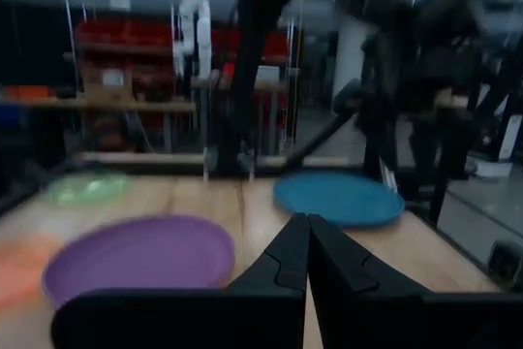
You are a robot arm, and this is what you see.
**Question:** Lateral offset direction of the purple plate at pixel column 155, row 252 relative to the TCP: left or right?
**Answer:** In the photo, the purple plate at pixel column 155, row 252 is found to the left of the gripper.

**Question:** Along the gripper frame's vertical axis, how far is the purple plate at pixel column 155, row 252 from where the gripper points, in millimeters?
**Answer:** The up/down move of the end effector in its own frame that lines it up with the purple plate at pixel column 155, row 252 is 173 millimeters down.

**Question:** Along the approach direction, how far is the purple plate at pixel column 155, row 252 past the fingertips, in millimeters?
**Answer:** Along where the gripper points, the separation between its tips and the purple plate at pixel column 155, row 252 is 249 millimeters.

